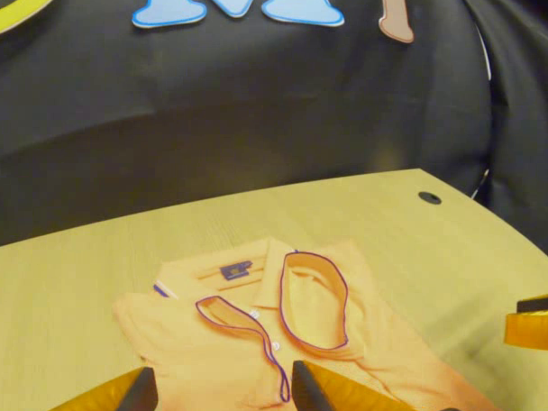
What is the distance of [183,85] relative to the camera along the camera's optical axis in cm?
43.4

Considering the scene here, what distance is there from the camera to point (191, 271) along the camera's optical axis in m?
0.345

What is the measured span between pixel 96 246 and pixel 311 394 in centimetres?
41.9

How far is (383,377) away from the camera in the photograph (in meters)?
0.204

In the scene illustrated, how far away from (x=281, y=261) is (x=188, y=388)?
0.690 feet

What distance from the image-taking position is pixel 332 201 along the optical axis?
54.4 cm

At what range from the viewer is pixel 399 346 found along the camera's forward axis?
0.237m

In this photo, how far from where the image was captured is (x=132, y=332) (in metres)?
0.246

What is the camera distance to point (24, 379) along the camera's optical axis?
161mm

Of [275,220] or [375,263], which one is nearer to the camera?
[375,263]

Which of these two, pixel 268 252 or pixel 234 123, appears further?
pixel 234 123

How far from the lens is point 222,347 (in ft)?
0.747

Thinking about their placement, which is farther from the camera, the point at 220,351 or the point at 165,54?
the point at 165,54

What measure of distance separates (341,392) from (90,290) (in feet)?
1.122

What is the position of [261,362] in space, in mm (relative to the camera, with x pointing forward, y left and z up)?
(215, 5, -153)

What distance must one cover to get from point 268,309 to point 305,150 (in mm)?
390

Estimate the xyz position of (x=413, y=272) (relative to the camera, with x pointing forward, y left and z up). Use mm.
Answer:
(363, -200, -96)

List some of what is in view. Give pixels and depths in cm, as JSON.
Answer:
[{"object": "table", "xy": [41, 324], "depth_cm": 23.7}, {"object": "shirt", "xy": [238, 368], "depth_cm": 20.8}]
